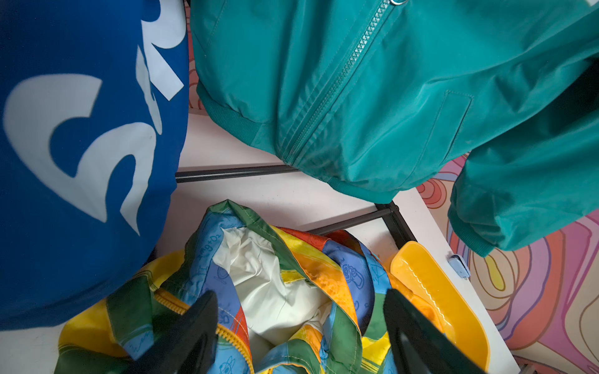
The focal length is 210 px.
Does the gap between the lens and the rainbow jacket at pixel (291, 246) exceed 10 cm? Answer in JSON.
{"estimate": true}
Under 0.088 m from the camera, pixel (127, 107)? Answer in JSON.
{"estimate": false}
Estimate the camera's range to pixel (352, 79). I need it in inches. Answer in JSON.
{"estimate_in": 7}
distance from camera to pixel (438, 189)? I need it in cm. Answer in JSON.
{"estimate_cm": 76}
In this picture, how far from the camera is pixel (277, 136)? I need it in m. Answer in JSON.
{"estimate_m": 0.26}
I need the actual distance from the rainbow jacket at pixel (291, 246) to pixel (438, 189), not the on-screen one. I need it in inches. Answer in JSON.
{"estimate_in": 28}
